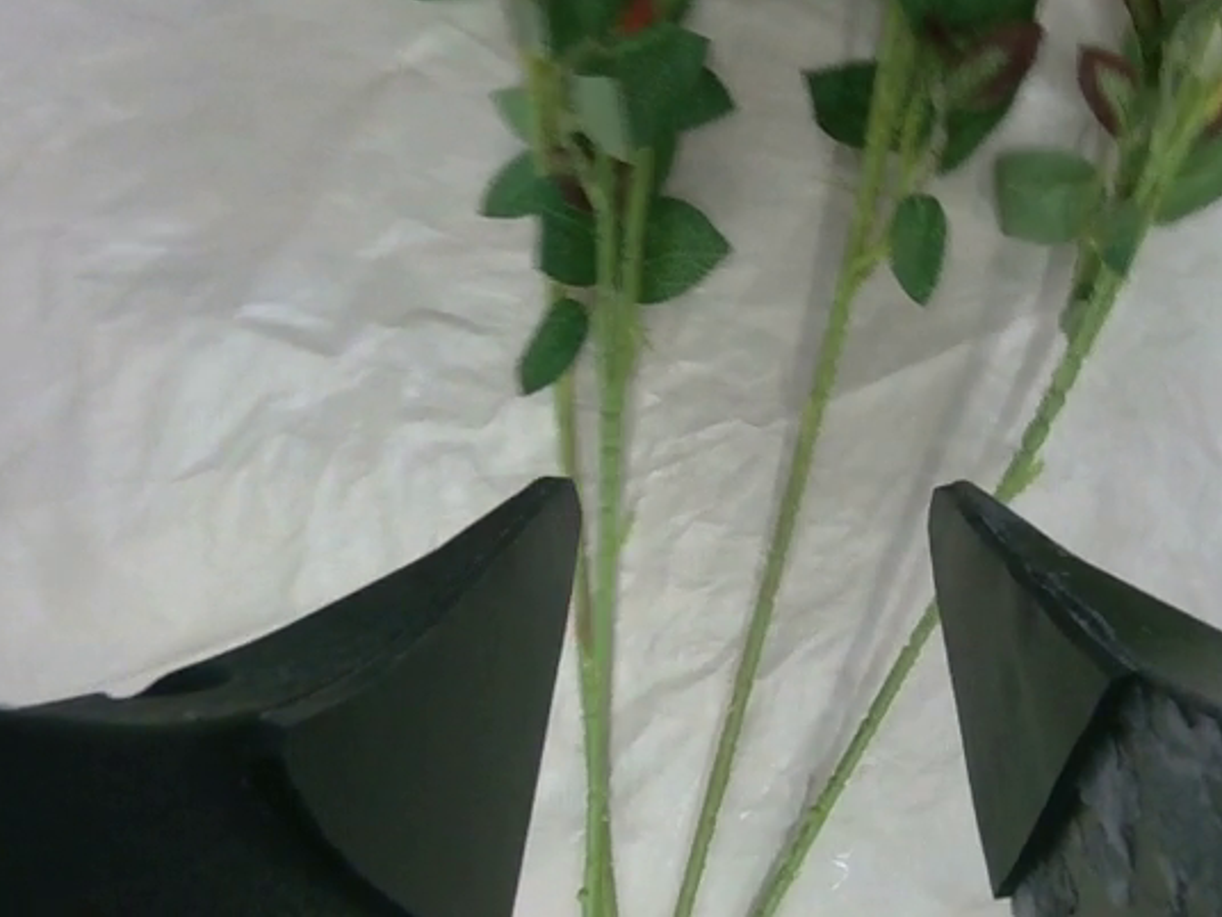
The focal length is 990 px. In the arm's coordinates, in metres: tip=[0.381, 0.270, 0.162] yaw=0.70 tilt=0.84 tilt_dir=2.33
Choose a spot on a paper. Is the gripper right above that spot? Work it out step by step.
Paper: at (126, 279)
Going straight down, the gripper lands at: (794, 422)
Gap right in the picture ≈ -0.215 m
Gap up in the picture ≈ 0.046 m
Picture right, in the arm's axes = (cos(yaw), sin(yaw)) = (cos(0.70), sin(0.70)) = (0.765, 0.644)
Picture up, in the arm's axes = (-sin(yaw), cos(yaw)) = (-0.644, 0.765)
Move = gap right * picture right + gap up * picture up = -0.215 * (0.765, 0.644) + 0.046 * (-0.644, 0.765) = (-0.194, -0.103) m
New position = tip + move = (0.381, 0.270) + (-0.194, -0.103) = (0.187, 0.167) m
Length of the move = sqrt((-0.194)^2 + (-0.103)^2) = 0.220 m
Lined up (within 0.02 m)? 0.220 >= 0.02, so no
